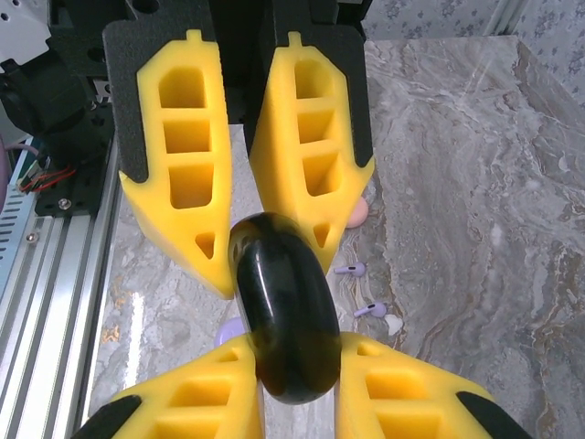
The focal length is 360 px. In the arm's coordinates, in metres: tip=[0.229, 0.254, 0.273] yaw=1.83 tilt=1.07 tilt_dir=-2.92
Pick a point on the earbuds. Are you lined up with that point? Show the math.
Earbuds: at (351, 270)
Going straight down, the gripper lands at: (297, 355)
Gap right in the picture ~ 0.078 m
Gap up in the picture ~ 0.153 m
Picture right, in the arm's axes = (cos(yaw), sin(yaw)) = (cos(1.83), sin(1.83)) = (-0.256, 0.967)
Picture up, in the arm's axes = (-sin(yaw), cos(yaw)) = (-0.967, -0.256)
Move = gap right * picture right + gap up * picture up = 0.078 * (-0.256, 0.967) + 0.153 * (-0.967, -0.256) = (-0.168, 0.036) m
Target = tip + move = (0.229, 0.254) + (-0.168, 0.036) = (0.061, 0.290) m
Distance to move = sqrt((-0.168)**2 + 0.036**2) = 0.172 m
Lined up (within 0.02 m)? 0.172 >= 0.02, so no
